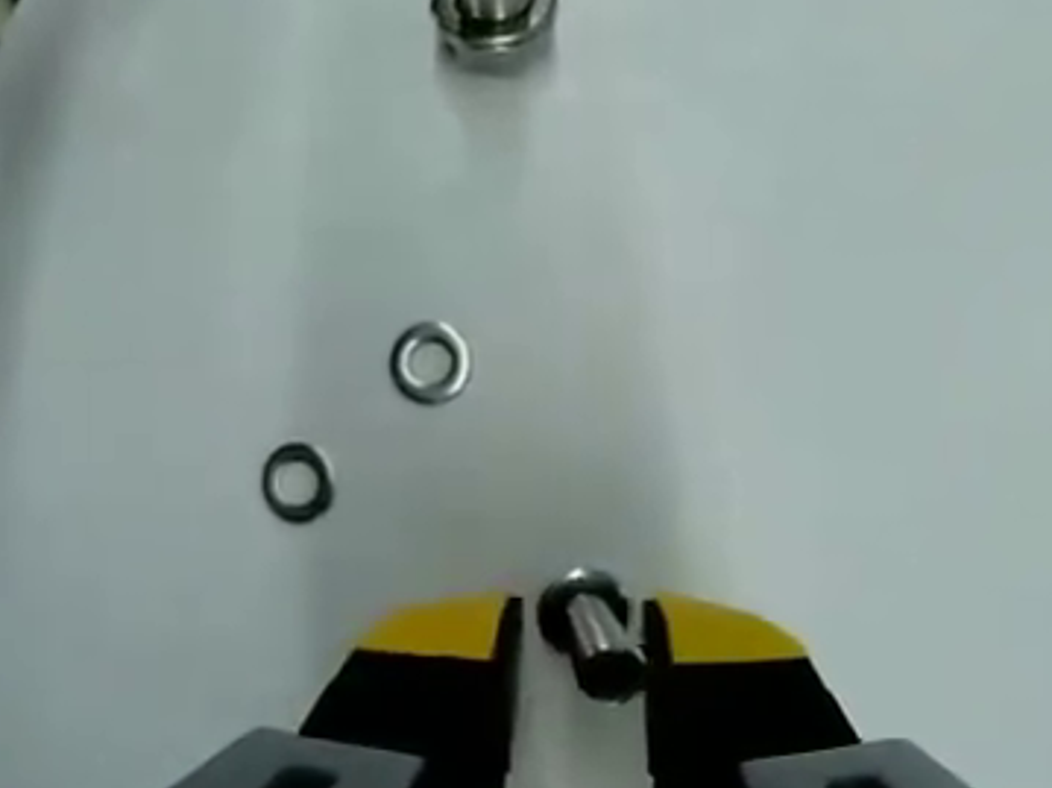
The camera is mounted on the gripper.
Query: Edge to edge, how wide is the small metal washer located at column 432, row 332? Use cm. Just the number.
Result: 1.9
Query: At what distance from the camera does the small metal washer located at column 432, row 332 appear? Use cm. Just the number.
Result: 14.7
